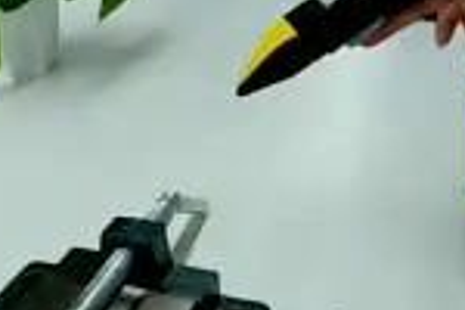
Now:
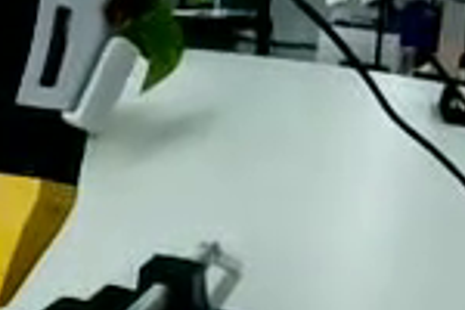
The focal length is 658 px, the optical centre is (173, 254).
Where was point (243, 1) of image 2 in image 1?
out of view
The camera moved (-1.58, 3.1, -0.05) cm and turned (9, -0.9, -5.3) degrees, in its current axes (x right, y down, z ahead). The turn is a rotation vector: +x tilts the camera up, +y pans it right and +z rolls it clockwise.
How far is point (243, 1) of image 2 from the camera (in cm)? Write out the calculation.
In image 1: out of view, so can't triangulate
Depth by eye ≈ 191.0 cm
